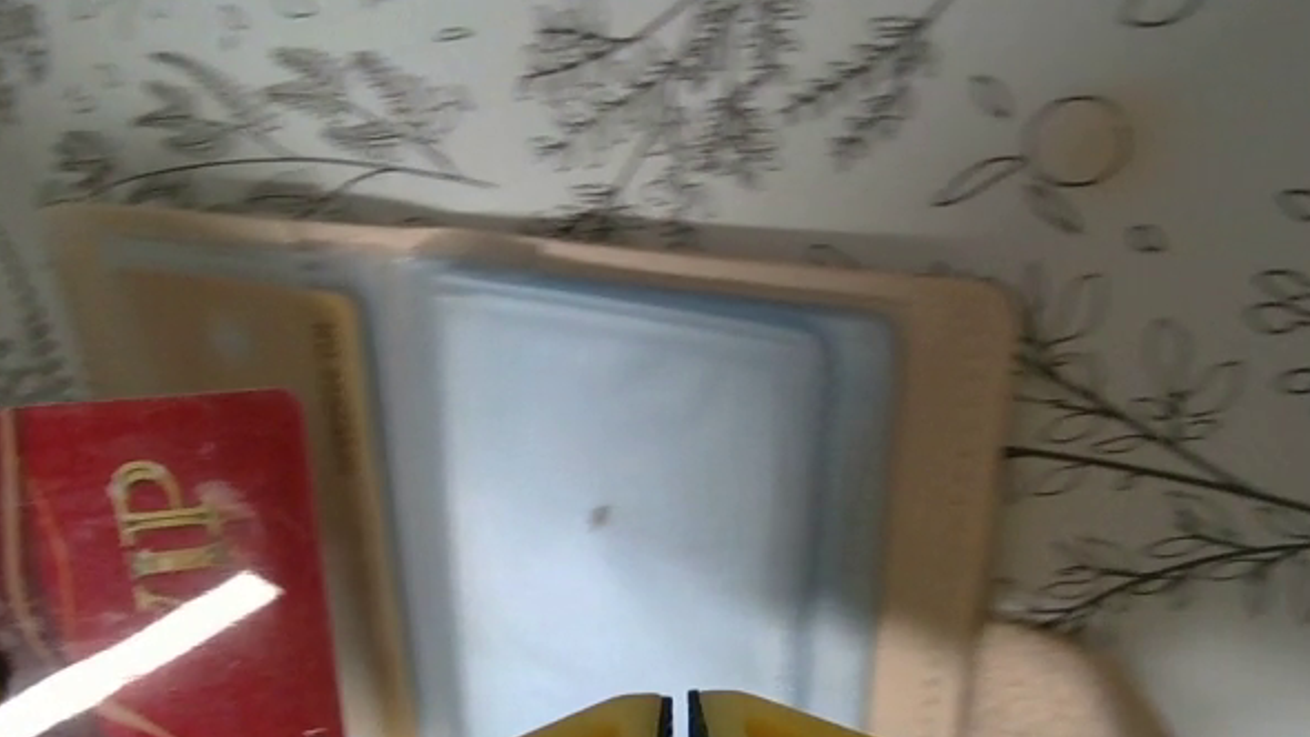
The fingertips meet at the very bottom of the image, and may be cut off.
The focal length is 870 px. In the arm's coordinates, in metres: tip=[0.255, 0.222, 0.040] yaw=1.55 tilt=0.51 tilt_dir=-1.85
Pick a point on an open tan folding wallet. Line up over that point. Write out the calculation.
Open tan folding wallet: pixel (620, 469)
Where the gripper would land: (758, 633)
Error right in the picture ≈ -0.020 m
Error up in the picture ≈ 0.020 m
Picture right, in the arm's axes = (cos(yaw), sin(yaw)) = (cos(1.55), sin(1.55)) = (0.021, 1.000)
Picture up, in the arm's axes = (-sin(yaw), cos(yaw)) = (-1.000, 0.021)
Move = error right · picture right + error up · picture up = -0.020 · (0.021, 1.000) + 0.020 · (-1.000, 0.021) = (-0.020, -0.020) m
New position = tip + move = (0.255, 0.222) + (-0.020, -0.020) = (0.235, 0.202) m
Length of the move = √((-0.020)² + (-0.020)²) = 0.028 m
Lined up before moving (within 0.02 m)? 0.028 ≥ 0.02, so no
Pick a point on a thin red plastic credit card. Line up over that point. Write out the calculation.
Thin red plastic credit card: pixel (154, 624)
Where the gripper would land: (758, 633)
Error right in the picture ≈ -0.076 m
Error up in the picture ≈ -0.002 m
Picture right, in the arm's axes = (cos(yaw), sin(yaw)) = (cos(1.55), sin(1.55)) = (0.021, 1.000)
Picture up, in the arm's axes = (-sin(yaw), cos(yaw)) = (-1.000, 0.021)
Move = error right · picture right + error up · picture up = -0.076 · (0.021, 1.000) + (-0.002) · (-1.000, 0.021) = (0.000, -0.076) m
New position = tip + move = (0.255, 0.222) + (0.000, -0.076) = (0.255, 0.146) m
Length of the move = √(0.000² + (-0.076)²) = 0.076 m
Lined up before moving (within 0.02 m)? 0.076 ≥ 0.02, so no
